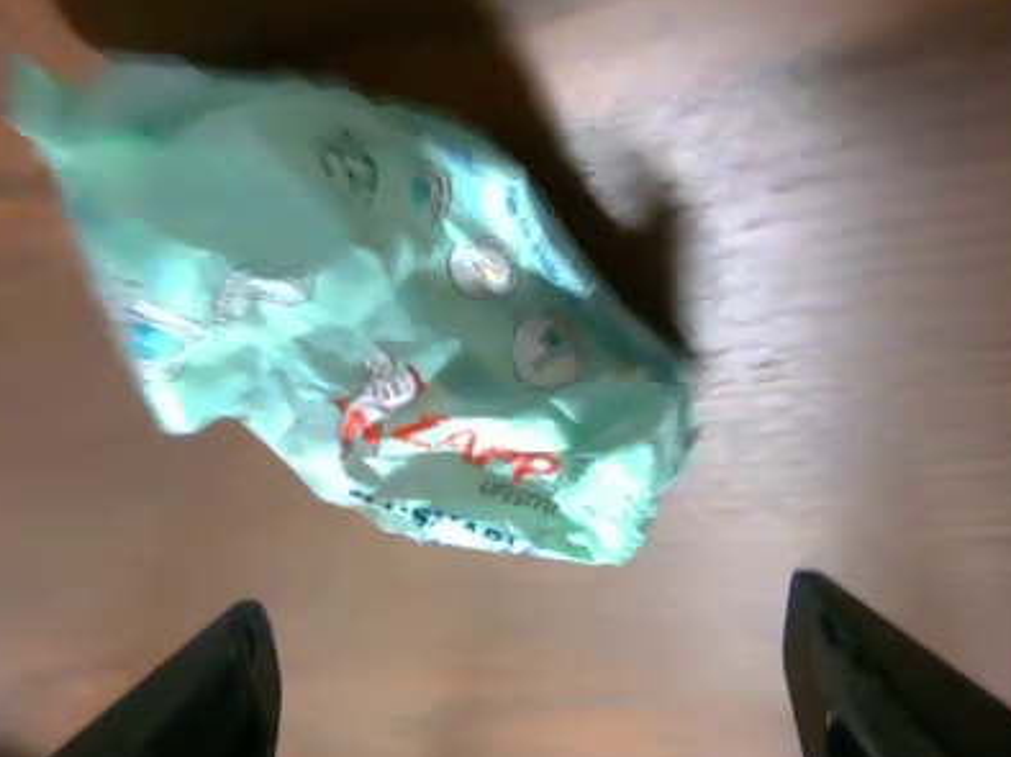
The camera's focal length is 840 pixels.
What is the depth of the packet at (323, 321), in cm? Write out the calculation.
Actual span ≈ 5.3 cm
Edge pixels: (268, 444), (420, 109)
Span in the image = √((420 − 268)² + (444 − 109)²) = 368 px
Depth = focal length × actual span / span in the image = 840 × 5.3 / 368 = 12.1 cm
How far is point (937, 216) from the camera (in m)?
0.114
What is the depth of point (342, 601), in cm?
24.3
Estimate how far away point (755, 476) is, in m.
0.161
